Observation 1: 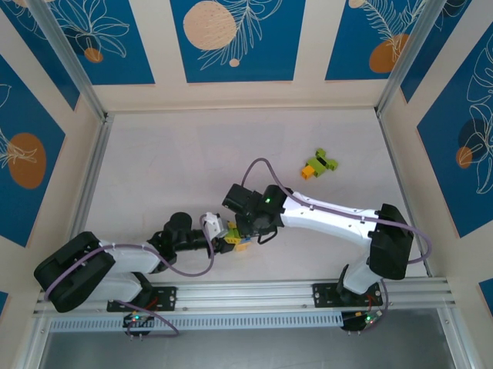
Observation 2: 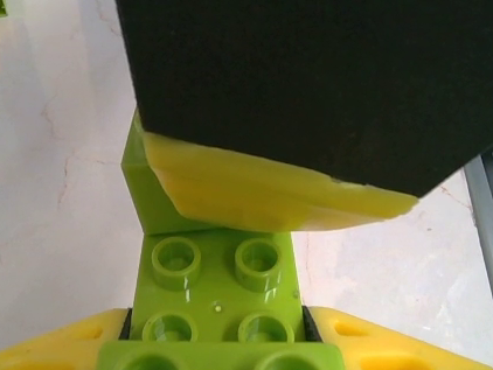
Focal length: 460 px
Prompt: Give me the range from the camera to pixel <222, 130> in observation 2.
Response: approx. 5.1 cm

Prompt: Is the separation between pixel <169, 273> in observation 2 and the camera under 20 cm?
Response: yep

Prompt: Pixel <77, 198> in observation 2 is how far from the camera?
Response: approx. 23.9 cm

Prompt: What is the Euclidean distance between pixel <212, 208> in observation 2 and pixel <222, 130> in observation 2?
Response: approx. 1.9 cm

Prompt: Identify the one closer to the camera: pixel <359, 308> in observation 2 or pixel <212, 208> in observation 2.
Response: pixel <212, 208> in observation 2

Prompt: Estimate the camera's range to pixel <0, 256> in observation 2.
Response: approx. 20.9 cm

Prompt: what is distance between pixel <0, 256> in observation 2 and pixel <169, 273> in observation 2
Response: approx. 16.2 cm

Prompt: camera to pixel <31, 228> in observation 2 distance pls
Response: approx. 22.2 cm

